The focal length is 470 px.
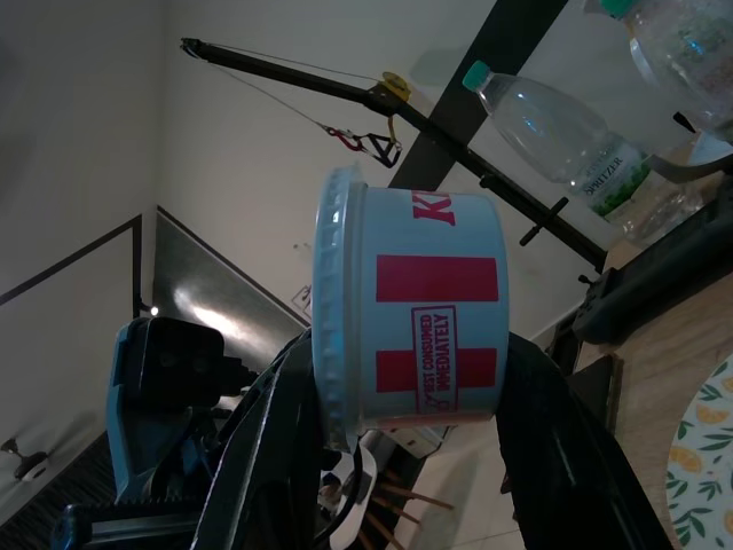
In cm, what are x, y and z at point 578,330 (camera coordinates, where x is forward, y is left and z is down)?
(47.5, -22.5, 6.2)

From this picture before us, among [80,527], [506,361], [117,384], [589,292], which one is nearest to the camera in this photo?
[506,361]

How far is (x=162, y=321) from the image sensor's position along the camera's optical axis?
0.187 m

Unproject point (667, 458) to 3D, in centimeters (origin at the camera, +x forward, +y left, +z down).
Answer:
(28.2, -18.9, 11.7)

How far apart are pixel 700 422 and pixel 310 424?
0.296 m

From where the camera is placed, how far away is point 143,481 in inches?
6.54

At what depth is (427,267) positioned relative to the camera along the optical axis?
0.084 metres

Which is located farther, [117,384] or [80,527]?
[117,384]

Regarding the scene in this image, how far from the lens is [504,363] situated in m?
0.086

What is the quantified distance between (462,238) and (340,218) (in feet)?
0.078

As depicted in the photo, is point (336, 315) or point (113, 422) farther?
point (113, 422)

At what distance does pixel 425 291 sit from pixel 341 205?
0.074 feet

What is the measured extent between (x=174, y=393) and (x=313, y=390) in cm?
12.4

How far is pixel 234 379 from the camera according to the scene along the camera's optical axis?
0.706 ft

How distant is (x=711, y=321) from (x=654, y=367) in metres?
0.055

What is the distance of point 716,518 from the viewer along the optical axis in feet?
0.746

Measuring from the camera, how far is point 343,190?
0.089m

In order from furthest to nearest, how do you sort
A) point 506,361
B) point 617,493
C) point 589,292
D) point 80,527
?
point 589,292 → point 80,527 → point 506,361 → point 617,493

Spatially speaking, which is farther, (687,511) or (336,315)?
(687,511)

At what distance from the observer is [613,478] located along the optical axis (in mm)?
65

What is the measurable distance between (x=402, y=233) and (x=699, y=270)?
1.320 feet

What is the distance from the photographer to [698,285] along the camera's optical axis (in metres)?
0.392

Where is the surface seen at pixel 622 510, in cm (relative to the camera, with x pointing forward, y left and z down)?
(6.2, -3.5, 3.3)
